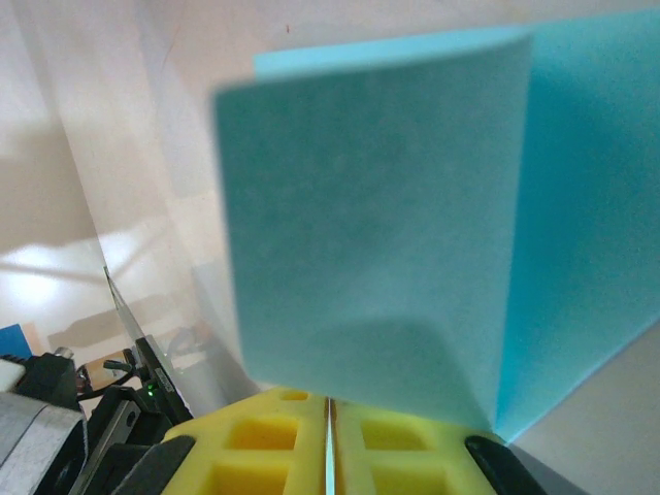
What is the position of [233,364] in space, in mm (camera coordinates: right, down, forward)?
(-43, 54, 186)

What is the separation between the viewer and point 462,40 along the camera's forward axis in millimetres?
49

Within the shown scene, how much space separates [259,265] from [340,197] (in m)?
0.017

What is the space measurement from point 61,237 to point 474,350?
64.5 centimetres

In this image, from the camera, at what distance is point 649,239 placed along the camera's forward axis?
0.140ft

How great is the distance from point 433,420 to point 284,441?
0.027m

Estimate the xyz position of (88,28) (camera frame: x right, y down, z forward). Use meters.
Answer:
(-0.135, -0.124, 0.226)

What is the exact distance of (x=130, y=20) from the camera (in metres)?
0.158

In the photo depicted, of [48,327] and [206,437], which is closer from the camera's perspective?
[206,437]

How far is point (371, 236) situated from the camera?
0.057m

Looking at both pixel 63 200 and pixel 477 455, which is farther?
pixel 63 200

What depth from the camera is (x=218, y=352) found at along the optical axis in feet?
0.660

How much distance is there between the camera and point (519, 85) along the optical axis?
47 mm

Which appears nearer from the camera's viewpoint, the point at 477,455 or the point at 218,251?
the point at 477,455

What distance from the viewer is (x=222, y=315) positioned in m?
0.174

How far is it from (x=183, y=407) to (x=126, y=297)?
0.192m

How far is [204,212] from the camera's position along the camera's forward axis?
15.2 cm
